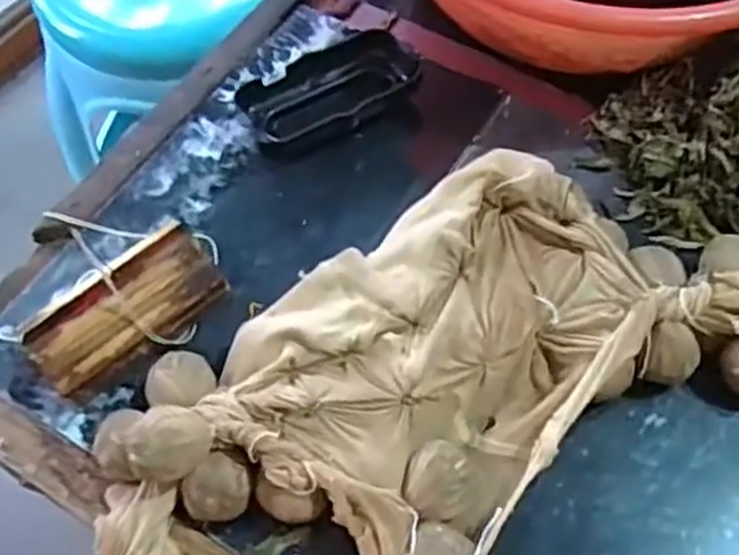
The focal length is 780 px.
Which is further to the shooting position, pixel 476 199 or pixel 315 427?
pixel 476 199

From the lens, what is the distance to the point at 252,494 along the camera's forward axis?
344mm

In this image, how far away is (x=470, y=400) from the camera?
14.58 inches

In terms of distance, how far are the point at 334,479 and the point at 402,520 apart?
0.03 meters

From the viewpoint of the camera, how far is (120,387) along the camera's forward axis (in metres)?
0.39

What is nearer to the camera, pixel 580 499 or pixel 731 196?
pixel 580 499

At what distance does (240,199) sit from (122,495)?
6.93 inches

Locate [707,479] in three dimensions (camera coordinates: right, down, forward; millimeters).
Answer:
(158, 95, 365)

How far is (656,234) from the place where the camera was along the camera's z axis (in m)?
0.43

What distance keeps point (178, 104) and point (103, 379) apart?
0.622 ft

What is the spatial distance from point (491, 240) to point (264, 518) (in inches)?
6.76

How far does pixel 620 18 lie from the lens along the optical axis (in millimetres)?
428

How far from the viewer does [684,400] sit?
1.240 ft

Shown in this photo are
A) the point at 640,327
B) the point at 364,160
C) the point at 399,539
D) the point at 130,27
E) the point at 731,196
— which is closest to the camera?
the point at 399,539

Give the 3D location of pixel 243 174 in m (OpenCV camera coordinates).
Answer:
(-0.074, -0.061, 0.457)

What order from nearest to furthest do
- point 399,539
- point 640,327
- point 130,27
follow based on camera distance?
point 399,539 → point 640,327 → point 130,27

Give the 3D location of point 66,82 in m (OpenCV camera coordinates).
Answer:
(-0.326, -0.210, 0.836)

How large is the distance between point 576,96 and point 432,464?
26.4 cm

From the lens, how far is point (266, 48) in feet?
1.67

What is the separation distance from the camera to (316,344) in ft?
1.18

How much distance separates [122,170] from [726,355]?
344 mm

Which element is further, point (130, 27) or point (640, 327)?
point (130, 27)

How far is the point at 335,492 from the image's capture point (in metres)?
0.32
